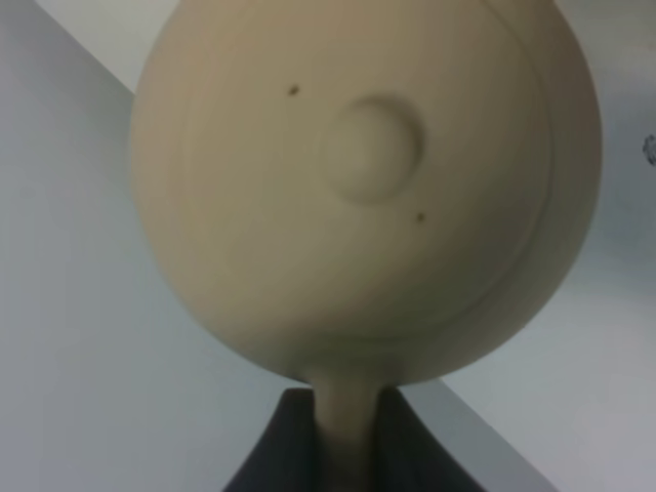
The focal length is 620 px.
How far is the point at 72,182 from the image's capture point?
0.36m

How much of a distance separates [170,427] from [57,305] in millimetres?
93

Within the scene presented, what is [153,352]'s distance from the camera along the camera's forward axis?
0.36 m

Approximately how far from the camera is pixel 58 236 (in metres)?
0.35

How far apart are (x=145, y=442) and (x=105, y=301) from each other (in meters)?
0.08

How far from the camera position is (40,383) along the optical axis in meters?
0.34

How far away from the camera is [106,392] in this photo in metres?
0.35

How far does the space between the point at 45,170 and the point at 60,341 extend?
3.84 inches

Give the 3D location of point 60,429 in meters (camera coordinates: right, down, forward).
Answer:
(-0.142, 0.099, 0.337)

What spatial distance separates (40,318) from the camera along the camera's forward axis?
0.34 metres

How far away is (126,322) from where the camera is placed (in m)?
0.36

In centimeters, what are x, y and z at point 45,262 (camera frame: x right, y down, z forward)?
(-15.7, 1.1, 34.9)

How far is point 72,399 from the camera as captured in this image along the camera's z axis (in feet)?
1.12

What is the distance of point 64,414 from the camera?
0.34m

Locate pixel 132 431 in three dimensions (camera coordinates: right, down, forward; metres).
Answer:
(-0.108, 0.104, 0.348)
